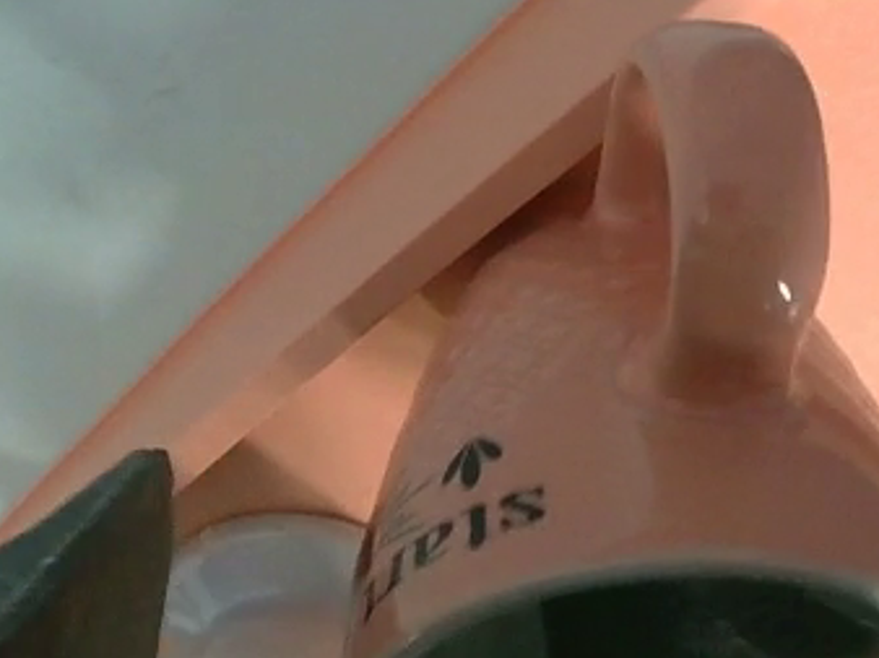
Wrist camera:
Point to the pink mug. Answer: 661,425
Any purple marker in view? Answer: no
